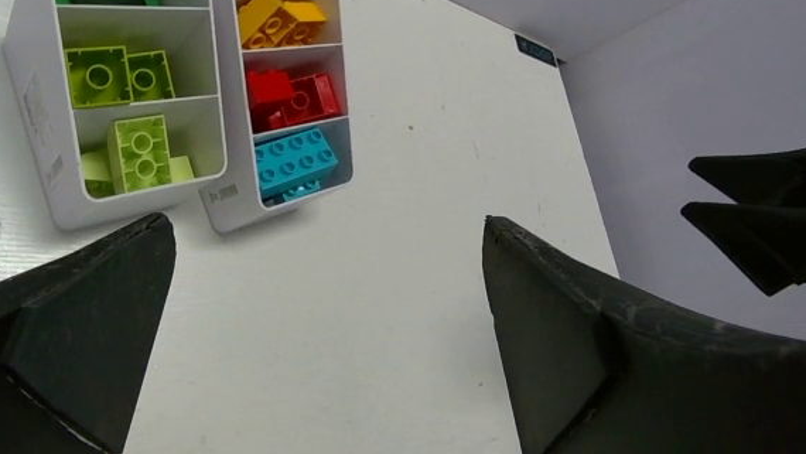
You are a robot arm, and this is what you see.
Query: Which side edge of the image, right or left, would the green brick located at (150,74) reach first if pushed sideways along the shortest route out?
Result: left
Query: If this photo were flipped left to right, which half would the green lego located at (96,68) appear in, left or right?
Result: right
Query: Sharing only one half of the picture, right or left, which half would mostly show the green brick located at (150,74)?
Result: left
